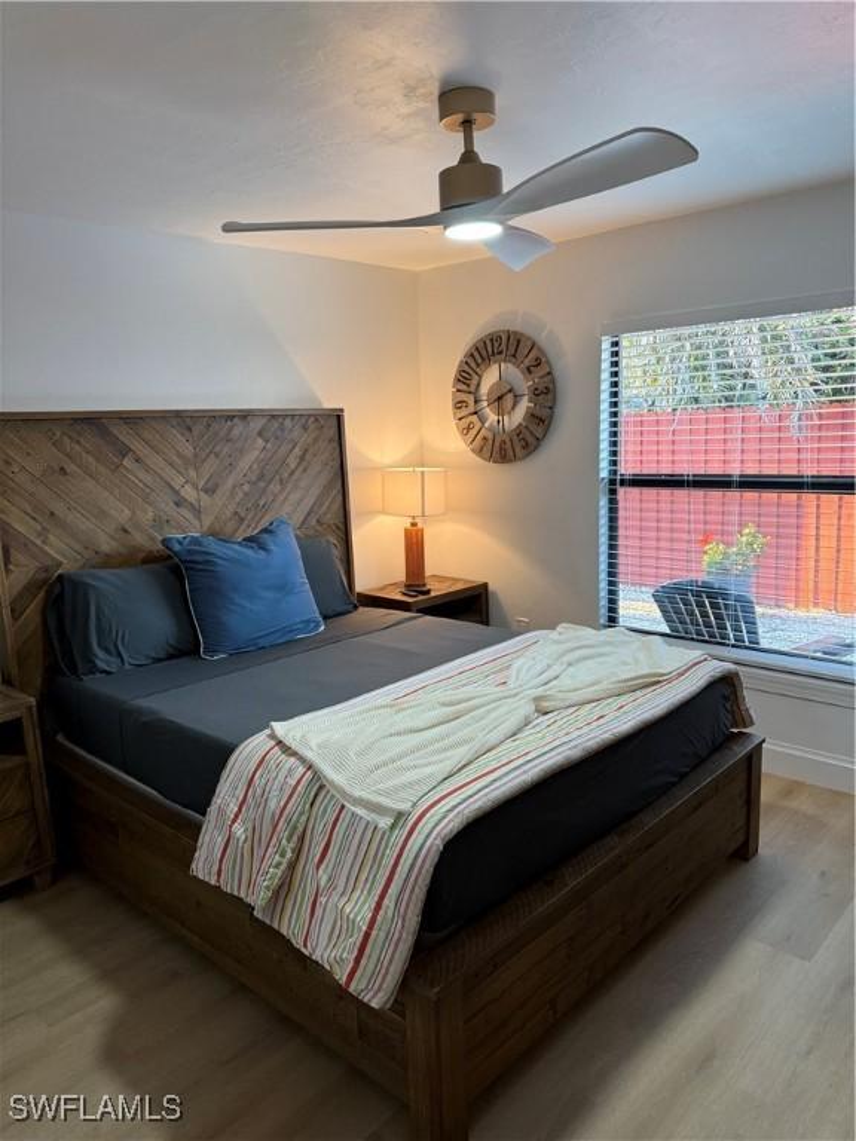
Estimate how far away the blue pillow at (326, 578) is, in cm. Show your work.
Opposite edges: (310, 535), (340, 616)
Real size: about 40.7 cm
Size in the image = sqrt((340 - 310)^2 + (616 - 535)^2) = 86 px
Focal length: about 810 px
Depth = focal length * real size / size in the image = 810 * 40.7 / 86 = 383.3 cm
